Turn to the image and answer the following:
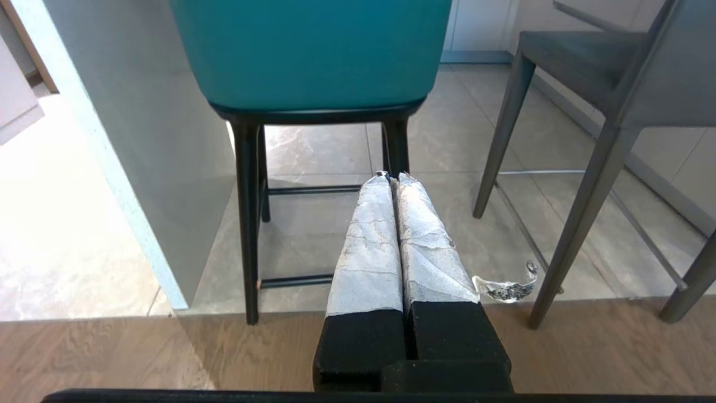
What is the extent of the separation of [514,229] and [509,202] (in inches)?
3.56

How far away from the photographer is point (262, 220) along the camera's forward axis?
118.3 centimetres

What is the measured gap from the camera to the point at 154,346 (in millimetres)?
847

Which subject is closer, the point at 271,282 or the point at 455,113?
the point at 271,282

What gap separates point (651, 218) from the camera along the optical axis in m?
1.224

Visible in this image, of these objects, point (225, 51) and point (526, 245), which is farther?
point (526, 245)

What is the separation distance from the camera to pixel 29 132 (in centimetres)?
162.2

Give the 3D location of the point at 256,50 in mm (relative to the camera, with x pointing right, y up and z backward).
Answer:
(-137, 207, -477)

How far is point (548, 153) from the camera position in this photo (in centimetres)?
154.7

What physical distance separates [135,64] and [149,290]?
0.586m

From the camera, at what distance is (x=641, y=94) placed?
0.546 meters

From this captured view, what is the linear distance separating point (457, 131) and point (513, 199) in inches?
20.26

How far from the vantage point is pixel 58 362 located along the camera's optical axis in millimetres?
815

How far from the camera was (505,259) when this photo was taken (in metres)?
1.079

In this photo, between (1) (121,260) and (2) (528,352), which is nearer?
(2) (528,352)

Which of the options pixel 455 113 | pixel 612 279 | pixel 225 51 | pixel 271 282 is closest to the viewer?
pixel 225 51

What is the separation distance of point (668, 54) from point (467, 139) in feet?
3.747

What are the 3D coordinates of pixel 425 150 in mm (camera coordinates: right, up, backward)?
(286, 239, -1561)

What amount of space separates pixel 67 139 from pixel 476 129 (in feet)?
6.095

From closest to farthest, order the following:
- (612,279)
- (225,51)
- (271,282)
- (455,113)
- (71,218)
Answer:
(225,51)
(271,282)
(612,279)
(71,218)
(455,113)

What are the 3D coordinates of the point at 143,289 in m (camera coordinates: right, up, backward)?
(-0.586, -0.226, -0.970)

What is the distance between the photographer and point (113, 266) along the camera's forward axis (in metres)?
1.030

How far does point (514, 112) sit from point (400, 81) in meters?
0.558
